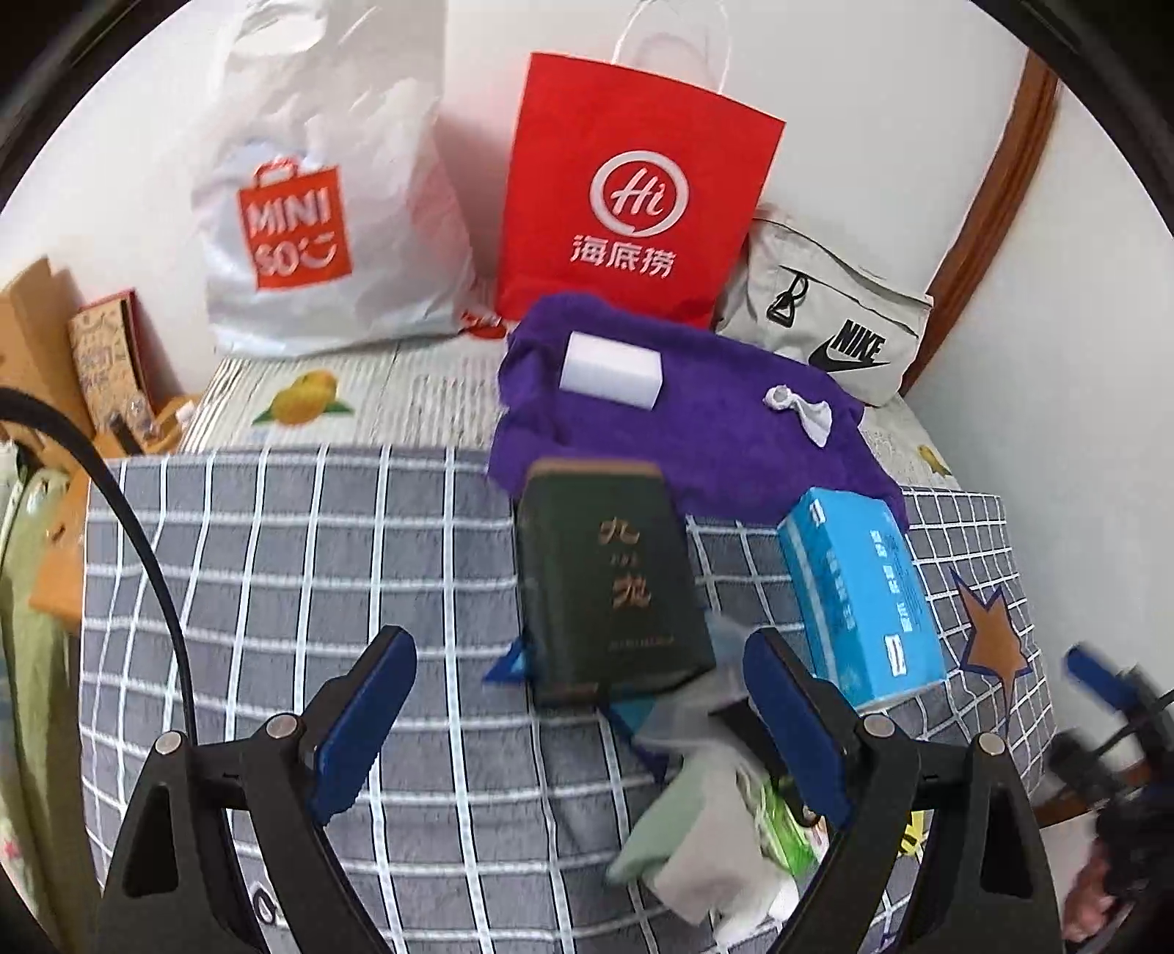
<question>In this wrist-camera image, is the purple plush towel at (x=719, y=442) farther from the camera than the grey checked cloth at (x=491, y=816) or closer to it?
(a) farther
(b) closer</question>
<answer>a</answer>
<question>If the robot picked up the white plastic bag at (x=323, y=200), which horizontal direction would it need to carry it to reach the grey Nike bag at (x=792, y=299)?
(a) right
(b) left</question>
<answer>a</answer>
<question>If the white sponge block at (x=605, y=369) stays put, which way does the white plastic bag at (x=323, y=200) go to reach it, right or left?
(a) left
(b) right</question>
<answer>b</answer>
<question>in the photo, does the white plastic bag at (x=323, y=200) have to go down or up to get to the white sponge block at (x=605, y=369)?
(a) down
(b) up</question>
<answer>a</answer>
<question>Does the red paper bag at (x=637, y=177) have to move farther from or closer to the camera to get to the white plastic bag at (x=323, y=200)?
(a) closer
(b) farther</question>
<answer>a</answer>
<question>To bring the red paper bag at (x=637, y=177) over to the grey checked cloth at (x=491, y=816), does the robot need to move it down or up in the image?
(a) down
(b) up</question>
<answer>a</answer>
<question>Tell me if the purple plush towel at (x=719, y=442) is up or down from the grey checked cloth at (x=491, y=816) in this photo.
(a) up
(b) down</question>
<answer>a</answer>
